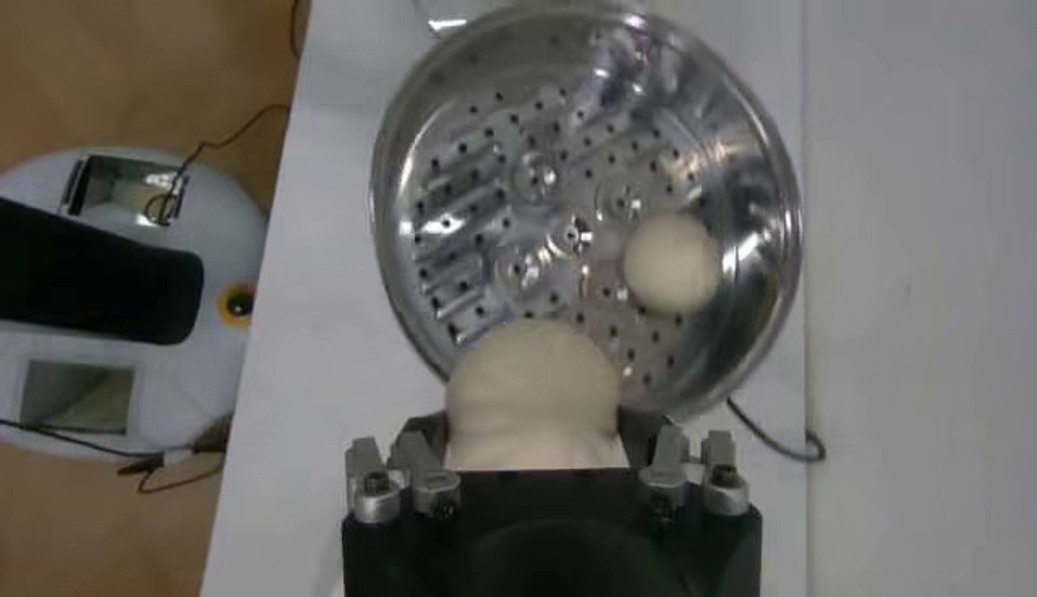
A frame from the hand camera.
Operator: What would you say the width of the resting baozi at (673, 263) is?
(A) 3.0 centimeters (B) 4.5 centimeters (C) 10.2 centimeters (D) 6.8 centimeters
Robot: D
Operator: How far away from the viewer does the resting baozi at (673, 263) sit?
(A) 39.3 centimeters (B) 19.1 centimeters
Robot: A
